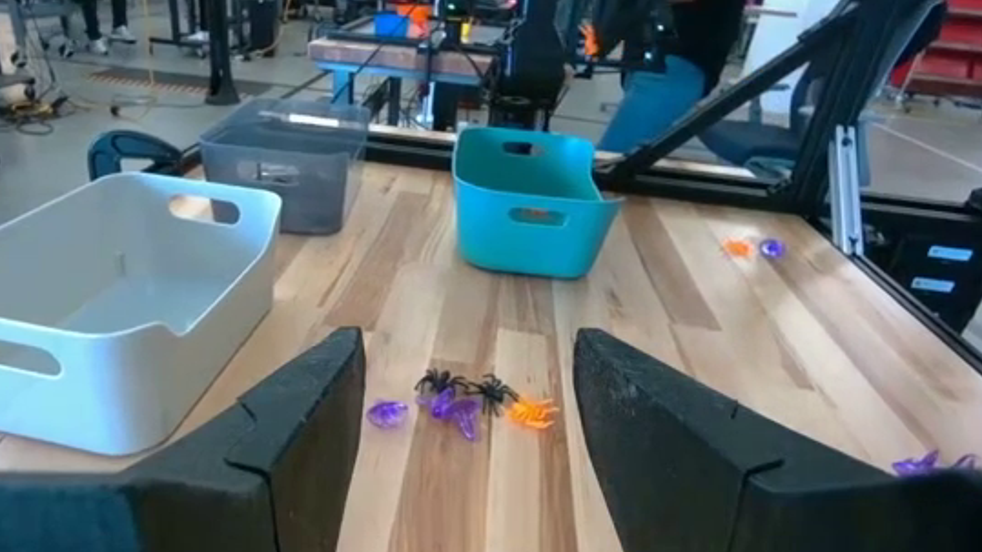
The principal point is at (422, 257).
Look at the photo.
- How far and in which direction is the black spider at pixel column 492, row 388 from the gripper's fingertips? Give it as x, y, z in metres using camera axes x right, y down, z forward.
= (0.035, 0.064, 0.264)
